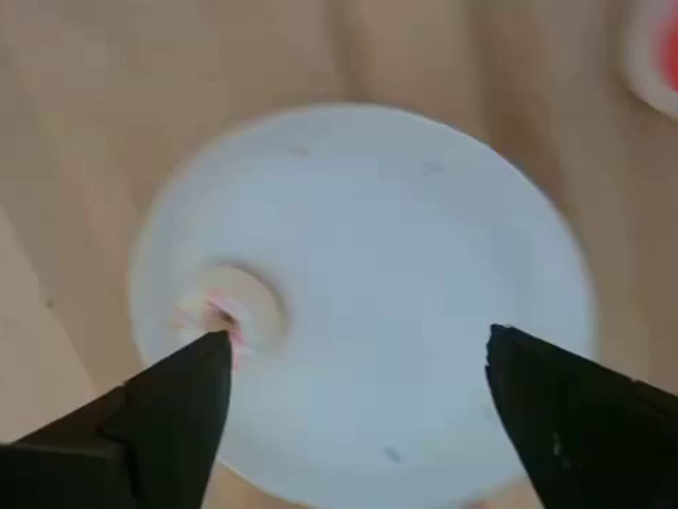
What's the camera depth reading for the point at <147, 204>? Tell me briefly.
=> 21.3 cm or so.
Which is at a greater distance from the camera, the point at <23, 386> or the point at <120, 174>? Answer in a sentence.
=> My answer is the point at <23, 386>.
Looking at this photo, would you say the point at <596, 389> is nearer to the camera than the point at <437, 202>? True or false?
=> true
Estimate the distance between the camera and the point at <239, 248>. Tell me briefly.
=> 20.2 cm from the camera.
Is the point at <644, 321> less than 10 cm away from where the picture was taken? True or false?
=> false
